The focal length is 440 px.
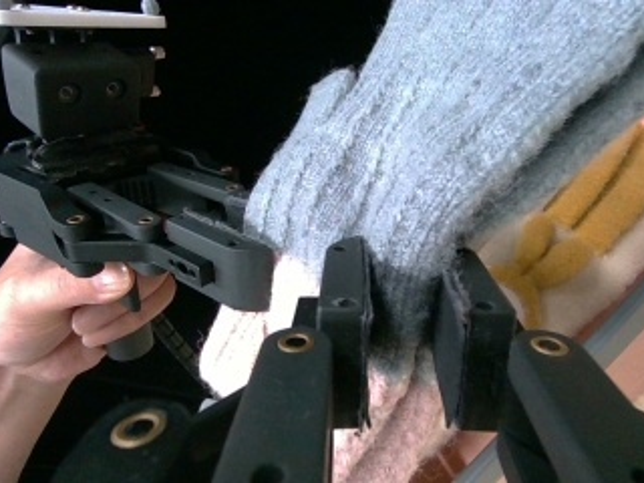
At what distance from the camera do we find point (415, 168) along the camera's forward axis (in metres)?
0.098

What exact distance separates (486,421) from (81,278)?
0.160 m

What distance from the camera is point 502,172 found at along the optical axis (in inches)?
3.44

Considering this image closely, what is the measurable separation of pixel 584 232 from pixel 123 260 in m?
0.193

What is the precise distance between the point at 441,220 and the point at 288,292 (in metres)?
0.073

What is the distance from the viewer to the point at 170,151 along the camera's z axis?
0.218 metres

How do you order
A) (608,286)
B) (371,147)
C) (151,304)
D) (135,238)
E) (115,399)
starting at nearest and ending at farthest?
1. (371,147)
2. (135,238)
3. (608,286)
4. (151,304)
5. (115,399)

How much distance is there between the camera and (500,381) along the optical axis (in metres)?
0.073

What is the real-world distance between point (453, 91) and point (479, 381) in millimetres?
63

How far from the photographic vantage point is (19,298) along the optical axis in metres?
0.199

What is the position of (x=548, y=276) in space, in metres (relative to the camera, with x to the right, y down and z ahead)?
(0.104, 0.016, 0.193)

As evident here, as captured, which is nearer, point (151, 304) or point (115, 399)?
point (151, 304)

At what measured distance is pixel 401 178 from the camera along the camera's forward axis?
0.101 metres

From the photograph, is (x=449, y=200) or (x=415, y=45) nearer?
(x=449, y=200)

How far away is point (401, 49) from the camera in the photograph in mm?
127

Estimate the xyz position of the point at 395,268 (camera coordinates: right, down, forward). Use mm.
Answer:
(16, 6, 95)

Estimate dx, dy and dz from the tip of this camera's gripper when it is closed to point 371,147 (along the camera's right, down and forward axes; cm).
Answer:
(-0.3, -3.2, 0.8)

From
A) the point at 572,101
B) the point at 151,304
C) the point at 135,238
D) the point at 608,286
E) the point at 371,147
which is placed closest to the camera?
the point at 572,101

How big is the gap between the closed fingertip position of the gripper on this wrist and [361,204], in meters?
0.018

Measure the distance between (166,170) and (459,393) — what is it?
0.168 metres

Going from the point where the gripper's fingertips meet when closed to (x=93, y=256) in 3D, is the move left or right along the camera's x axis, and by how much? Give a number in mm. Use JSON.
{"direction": "left", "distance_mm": 94}

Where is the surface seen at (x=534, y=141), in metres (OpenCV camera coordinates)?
(0.043, -0.020, 0.085)

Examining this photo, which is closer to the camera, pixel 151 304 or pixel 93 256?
pixel 93 256

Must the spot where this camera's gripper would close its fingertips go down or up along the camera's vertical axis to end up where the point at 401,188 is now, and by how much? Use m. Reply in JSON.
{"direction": "up", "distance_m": 0.019}

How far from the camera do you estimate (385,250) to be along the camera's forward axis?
0.098 meters

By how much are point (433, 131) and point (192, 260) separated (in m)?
0.089

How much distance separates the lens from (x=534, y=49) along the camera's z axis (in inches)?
3.36
